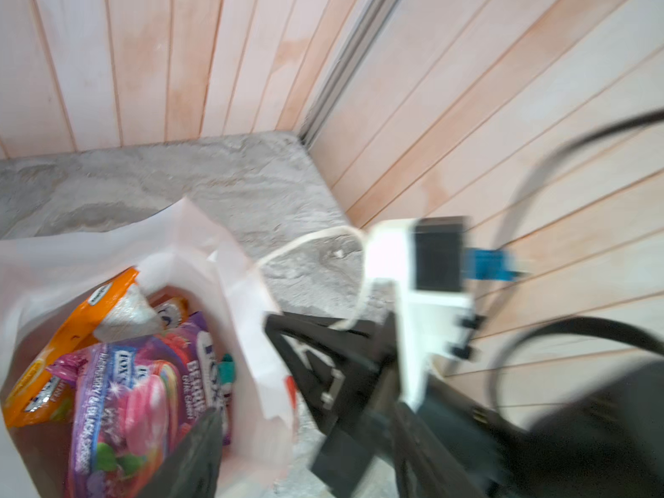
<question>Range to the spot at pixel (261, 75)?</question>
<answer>523 millimetres</answer>
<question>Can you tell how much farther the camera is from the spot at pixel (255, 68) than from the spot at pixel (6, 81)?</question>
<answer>202 millimetres</answer>
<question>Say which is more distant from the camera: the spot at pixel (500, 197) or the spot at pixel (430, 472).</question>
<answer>The spot at pixel (500, 197)</answer>
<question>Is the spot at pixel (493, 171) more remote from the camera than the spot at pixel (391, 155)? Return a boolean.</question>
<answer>False</answer>
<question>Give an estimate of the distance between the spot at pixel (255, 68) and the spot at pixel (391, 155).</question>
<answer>312 millimetres</answer>
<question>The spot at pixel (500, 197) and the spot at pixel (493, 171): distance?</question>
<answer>43 millimetres</answer>
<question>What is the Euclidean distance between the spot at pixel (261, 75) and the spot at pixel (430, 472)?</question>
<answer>594 millimetres</answer>
